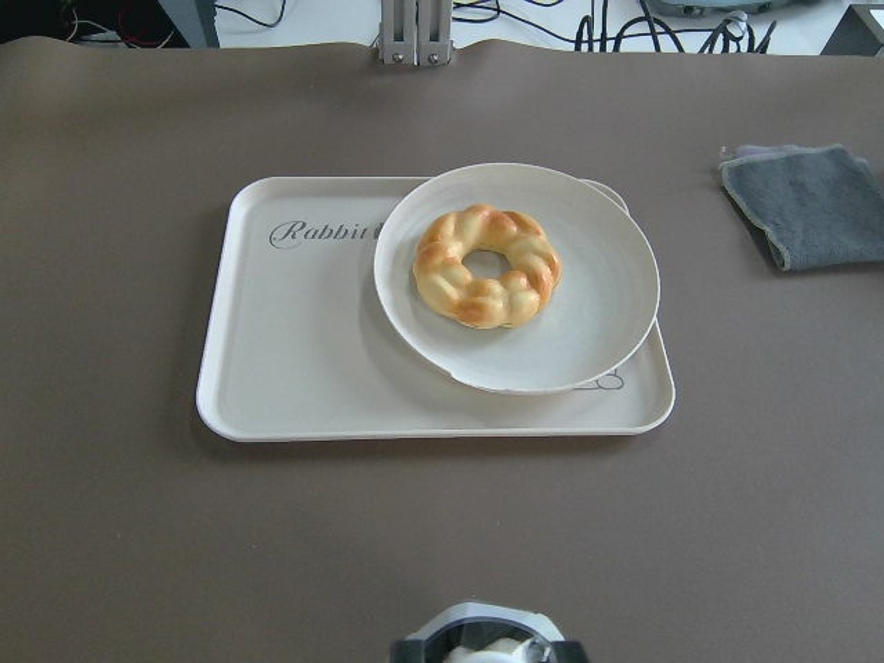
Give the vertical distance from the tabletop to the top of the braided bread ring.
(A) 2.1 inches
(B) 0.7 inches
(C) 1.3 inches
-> (C)
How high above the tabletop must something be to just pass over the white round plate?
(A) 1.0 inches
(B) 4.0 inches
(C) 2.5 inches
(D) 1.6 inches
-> (A)
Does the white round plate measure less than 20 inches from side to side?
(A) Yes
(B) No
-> (A)
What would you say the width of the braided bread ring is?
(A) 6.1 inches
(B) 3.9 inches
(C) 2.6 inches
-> (B)
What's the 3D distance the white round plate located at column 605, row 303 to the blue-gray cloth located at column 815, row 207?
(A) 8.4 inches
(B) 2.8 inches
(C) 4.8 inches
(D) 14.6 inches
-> (A)
